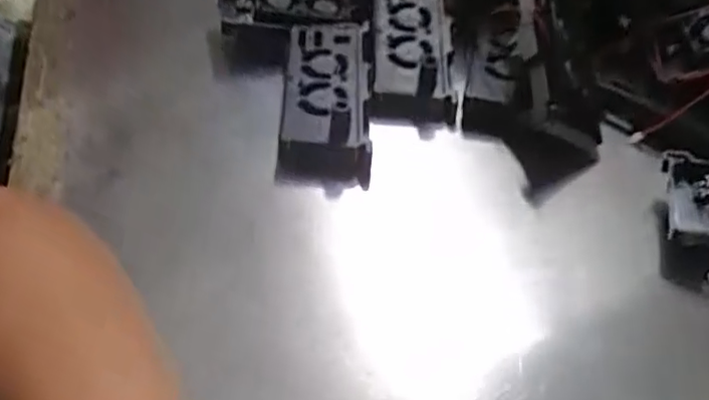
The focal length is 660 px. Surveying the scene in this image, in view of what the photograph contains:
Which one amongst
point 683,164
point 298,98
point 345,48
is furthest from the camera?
point 345,48

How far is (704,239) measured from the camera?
15.90 inches

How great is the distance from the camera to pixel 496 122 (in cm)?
50.8

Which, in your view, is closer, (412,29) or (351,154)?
(351,154)

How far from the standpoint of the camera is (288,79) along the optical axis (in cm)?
50.1

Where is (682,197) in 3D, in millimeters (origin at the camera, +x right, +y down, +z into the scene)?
(222, -2, 445)

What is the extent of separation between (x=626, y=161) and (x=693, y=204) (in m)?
0.076

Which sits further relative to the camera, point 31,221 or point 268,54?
point 268,54

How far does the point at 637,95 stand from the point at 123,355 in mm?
421

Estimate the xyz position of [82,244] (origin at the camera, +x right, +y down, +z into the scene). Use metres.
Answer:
(-0.142, 0.023, 0.344)

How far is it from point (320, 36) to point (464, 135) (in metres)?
0.146

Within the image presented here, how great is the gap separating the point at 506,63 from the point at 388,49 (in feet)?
0.313

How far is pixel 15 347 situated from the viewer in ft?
0.916

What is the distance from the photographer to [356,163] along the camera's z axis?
0.468 metres

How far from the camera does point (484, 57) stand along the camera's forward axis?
21.71 inches

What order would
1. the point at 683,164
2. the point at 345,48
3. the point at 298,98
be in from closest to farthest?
the point at 683,164, the point at 298,98, the point at 345,48

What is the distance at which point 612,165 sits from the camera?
1.633 ft

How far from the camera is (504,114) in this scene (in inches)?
19.75

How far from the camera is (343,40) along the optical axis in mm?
556

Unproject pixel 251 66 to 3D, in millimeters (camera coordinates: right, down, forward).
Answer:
(-89, -115, 570)

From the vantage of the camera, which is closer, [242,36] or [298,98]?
[298,98]

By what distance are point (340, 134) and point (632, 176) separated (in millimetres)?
213

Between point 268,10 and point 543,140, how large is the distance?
25.8cm
